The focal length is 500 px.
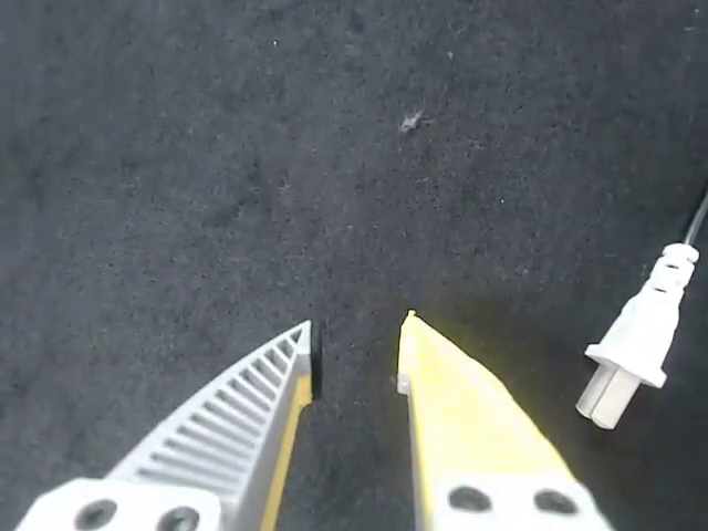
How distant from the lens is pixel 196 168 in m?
0.17

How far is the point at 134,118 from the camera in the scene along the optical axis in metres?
0.17

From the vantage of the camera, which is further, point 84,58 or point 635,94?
point 84,58

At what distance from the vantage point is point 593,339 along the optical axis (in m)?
0.15

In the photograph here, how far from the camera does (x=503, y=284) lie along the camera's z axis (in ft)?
0.51

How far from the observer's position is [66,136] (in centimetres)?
17.4

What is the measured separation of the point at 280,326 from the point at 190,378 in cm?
3.4

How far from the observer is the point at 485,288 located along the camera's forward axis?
0.508ft

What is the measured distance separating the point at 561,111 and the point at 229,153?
106mm

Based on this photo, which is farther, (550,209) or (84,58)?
(84,58)

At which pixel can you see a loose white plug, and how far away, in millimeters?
[636,337], 131 millimeters

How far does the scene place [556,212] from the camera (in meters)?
0.15

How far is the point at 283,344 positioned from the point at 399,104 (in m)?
0.09

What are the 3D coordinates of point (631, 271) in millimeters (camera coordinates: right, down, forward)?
(86, 4, 151)

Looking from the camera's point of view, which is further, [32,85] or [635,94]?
[32,85]

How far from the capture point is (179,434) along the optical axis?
93 millimetres

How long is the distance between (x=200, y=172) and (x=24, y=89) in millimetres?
72

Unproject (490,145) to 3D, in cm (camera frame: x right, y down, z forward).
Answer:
(4.7, -3.6, 15.8)
